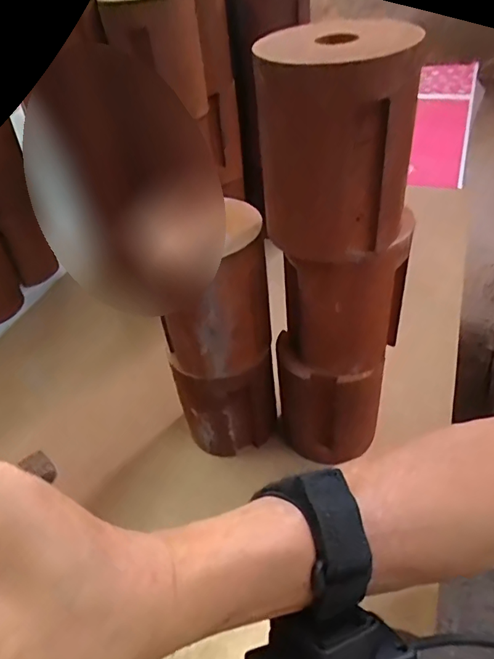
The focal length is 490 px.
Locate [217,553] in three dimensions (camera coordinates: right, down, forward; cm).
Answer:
(-1.1, 8.2, 17.9)

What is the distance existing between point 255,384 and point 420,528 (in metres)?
0.17

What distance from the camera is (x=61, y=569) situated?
0.442 ft

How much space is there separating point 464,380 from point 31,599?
1.55m

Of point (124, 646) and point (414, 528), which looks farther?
point (414, 528)

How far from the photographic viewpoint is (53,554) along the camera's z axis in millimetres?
135

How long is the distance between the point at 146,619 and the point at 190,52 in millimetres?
420

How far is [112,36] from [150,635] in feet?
1.41

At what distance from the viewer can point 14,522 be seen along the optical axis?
132mm

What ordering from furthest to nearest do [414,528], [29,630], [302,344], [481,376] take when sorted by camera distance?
1. [481,376]
2. [302,344]
3. [414,528]
4. [29,630]

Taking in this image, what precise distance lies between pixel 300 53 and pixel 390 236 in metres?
0.10

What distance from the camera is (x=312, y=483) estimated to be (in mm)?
210

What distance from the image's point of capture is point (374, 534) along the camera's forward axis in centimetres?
20.8

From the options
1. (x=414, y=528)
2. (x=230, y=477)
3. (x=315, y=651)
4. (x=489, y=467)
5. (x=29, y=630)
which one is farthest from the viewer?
(x=230, y=477)

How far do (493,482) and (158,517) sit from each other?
263 millimetres

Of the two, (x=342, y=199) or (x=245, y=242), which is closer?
(x=342, y=199)

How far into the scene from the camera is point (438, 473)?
0.23m

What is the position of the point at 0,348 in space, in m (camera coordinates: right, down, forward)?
(-0.275, 0.021, 0.541)

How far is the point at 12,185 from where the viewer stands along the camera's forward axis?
1.811ft

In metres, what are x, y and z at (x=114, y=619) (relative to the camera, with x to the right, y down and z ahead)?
(-0.039, 0.085, 0.142)

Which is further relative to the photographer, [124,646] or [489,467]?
[489,467]

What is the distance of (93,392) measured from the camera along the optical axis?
483 millimetres

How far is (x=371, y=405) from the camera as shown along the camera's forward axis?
14.74 inches
